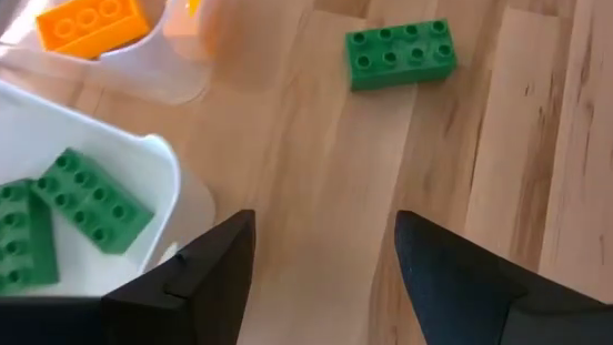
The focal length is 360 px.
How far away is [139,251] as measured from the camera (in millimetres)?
222

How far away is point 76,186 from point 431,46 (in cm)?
23.2

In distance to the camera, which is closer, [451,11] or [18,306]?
[18,306]

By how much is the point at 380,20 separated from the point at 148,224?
0.20 metres

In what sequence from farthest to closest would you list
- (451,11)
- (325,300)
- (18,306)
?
1. (451,11)
2. (325,300)
3. (18,306)

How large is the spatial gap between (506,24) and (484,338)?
0.787ft

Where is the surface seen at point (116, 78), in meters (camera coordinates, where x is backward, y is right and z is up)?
(-0.206, -0.111, 0.055)

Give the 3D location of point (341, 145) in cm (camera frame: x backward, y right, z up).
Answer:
(-23.0, 2.2, 1.7)

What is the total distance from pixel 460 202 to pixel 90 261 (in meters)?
0.23

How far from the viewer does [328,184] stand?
22.6 centimetres

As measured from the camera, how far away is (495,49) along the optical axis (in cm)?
23.7

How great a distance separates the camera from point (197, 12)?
0.645ft

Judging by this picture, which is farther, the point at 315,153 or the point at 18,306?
the point at 315,153

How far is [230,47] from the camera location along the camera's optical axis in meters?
0.25

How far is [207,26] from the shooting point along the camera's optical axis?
0.704 feet

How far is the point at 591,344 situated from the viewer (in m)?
0.05

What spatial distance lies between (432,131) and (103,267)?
0.733 feet

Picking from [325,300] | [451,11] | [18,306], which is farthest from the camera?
[451,11]

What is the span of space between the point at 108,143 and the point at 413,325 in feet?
0.73

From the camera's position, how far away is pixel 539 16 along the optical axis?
0.788 ft

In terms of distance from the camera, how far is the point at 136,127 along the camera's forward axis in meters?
0.24

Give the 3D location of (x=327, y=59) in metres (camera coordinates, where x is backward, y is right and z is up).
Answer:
(-0.243, 0.014, 0.077)

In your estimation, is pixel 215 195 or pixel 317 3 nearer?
pixel 215 195
